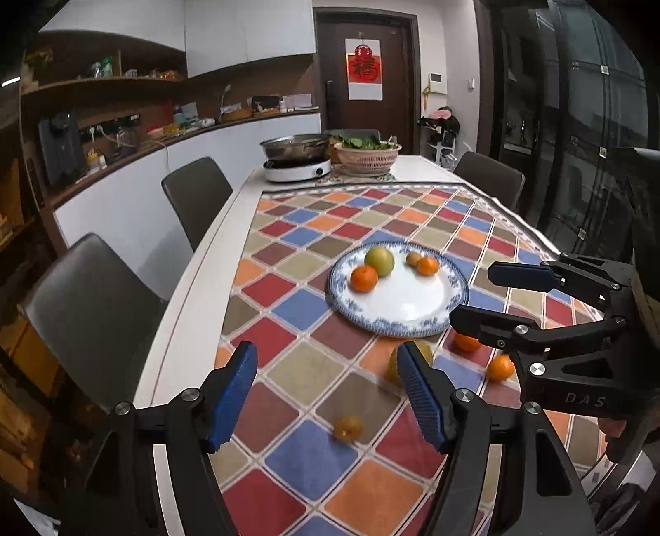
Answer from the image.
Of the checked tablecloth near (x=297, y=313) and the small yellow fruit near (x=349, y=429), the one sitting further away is the checked tablecloth.
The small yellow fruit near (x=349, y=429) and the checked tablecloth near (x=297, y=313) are 7.3 inches apart.
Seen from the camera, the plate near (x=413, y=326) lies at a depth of 12.1 inches.
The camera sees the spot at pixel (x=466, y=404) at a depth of 2.6 inches.
